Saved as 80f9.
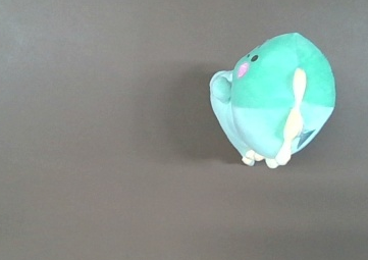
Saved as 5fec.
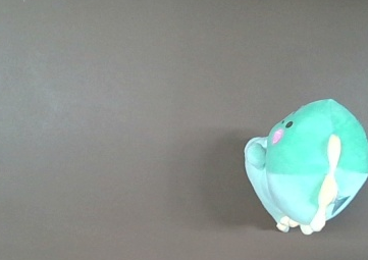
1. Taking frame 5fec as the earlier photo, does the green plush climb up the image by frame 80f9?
yes
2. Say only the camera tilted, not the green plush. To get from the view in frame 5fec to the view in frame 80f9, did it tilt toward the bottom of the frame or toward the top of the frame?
toward the bottom of the frame
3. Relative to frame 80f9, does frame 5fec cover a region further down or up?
up
